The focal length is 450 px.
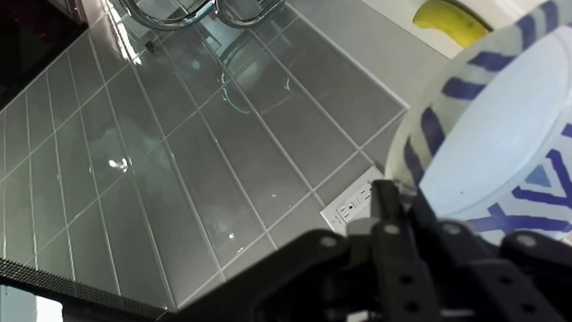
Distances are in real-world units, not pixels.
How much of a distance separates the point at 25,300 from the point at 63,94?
3.734 feet

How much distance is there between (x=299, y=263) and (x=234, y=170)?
2.592ft

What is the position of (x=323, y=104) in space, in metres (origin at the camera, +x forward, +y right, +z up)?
(0.842, 0.071, 0.105)

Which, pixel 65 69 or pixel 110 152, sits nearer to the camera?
pixel 110 152

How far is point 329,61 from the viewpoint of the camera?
0.889m

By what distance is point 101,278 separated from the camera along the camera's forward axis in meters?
0.952

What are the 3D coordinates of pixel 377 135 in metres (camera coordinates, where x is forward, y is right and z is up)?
(0.738, 0.152, 0.042)

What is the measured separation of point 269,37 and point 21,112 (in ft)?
3.475

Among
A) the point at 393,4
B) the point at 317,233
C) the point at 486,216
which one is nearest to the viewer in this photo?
the point at 317,233

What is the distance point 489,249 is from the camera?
0.384 ft

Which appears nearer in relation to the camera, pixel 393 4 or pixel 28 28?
pixel 393 4

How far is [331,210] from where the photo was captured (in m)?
0.720

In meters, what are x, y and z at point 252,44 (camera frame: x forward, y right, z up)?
(1.067, -0.078, 0.273)

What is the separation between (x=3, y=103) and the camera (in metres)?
1.759

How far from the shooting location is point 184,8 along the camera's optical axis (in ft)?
4.083

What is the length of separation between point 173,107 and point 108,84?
1.195 feet

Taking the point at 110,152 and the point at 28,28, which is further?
the point at 28,28

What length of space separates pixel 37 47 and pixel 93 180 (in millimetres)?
817

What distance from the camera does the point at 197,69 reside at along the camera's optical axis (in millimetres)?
1148

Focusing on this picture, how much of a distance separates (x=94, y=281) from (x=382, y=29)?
0.770m

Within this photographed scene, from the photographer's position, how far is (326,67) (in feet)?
2.907

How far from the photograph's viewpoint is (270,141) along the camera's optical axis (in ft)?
2.879

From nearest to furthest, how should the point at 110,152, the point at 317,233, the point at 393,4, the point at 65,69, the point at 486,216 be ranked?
the point at 317,233 → the point at 486,216 → the point at 393,4 → the point at 110,152 → the point at 65,69
